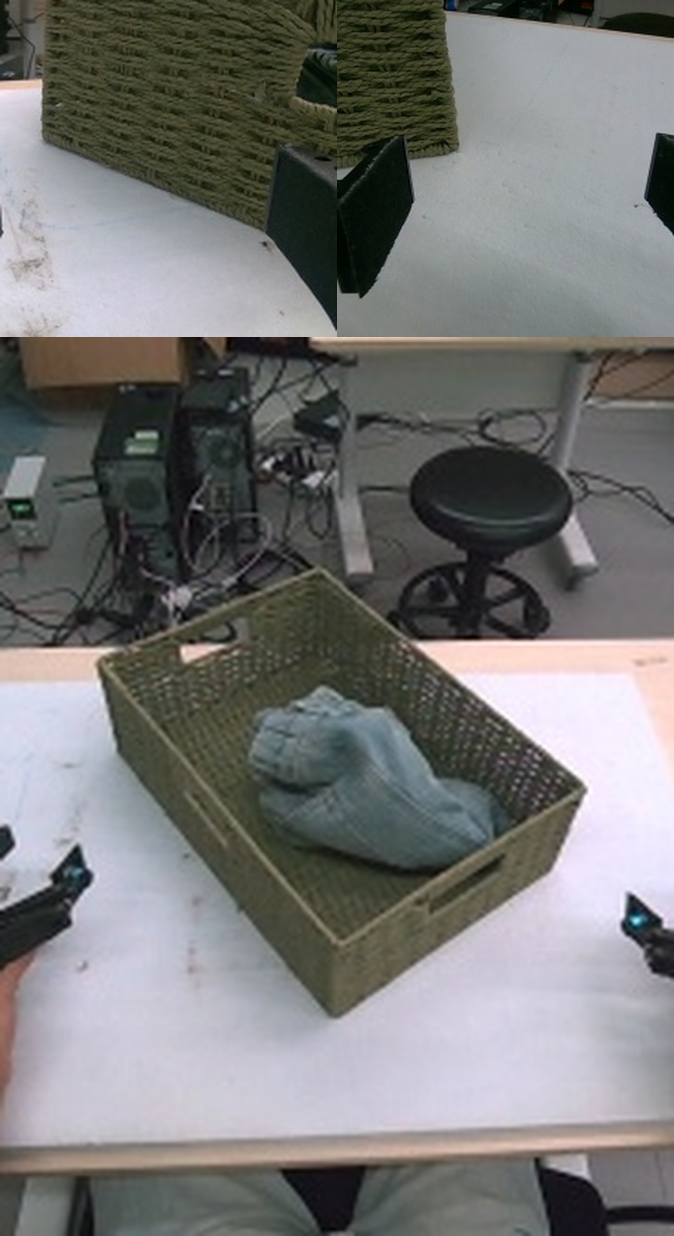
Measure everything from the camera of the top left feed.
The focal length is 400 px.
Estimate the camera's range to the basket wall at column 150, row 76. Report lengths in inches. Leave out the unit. 8.9
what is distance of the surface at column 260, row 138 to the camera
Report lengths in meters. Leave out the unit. 0.214
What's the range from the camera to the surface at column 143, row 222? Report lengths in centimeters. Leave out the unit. 21.3
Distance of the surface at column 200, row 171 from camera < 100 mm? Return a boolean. False
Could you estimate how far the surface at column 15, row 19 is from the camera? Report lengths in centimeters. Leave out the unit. 263.5
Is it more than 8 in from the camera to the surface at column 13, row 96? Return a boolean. True
